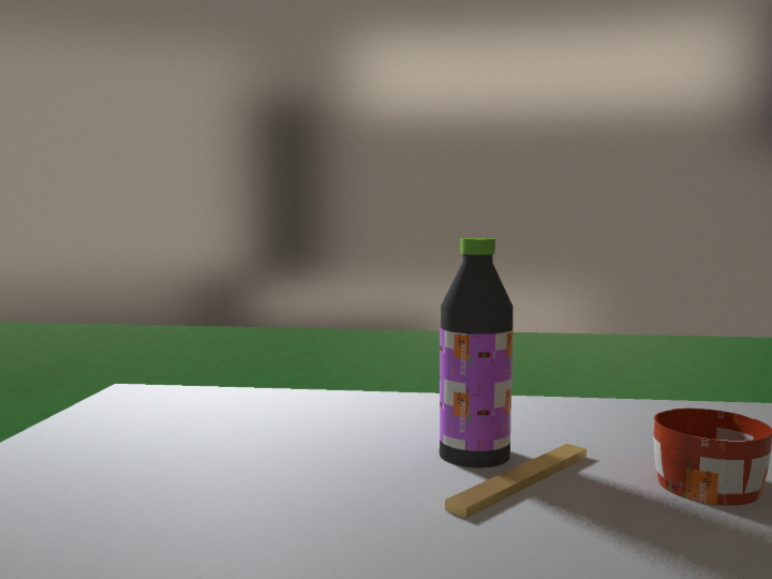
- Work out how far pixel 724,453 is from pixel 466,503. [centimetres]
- 19 centimeters.
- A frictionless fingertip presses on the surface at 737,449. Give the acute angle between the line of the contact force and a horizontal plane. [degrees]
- 1°.
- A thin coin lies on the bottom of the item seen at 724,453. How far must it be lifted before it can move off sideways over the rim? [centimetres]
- 5 centimeters.
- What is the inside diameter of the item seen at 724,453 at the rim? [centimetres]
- 8 centimeters.
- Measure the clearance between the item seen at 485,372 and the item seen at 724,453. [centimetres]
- 12 centimeters.
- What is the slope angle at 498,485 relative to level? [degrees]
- 1°.
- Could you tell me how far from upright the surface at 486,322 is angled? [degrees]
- 0°.
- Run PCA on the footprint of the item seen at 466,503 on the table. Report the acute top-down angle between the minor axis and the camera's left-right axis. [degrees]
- 44°.
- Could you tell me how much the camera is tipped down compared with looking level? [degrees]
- 7°.
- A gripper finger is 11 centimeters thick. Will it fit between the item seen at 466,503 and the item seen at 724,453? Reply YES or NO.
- NO.
